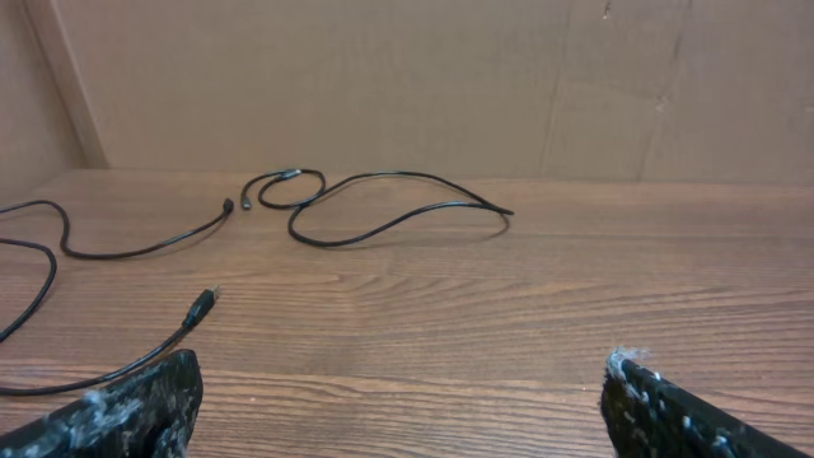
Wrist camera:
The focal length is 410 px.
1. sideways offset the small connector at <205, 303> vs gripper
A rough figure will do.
Probably 179 mm to the left.
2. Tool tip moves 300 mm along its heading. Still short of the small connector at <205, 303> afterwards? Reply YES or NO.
NO
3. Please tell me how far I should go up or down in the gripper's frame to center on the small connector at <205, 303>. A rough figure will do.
Shift 146 mm down.
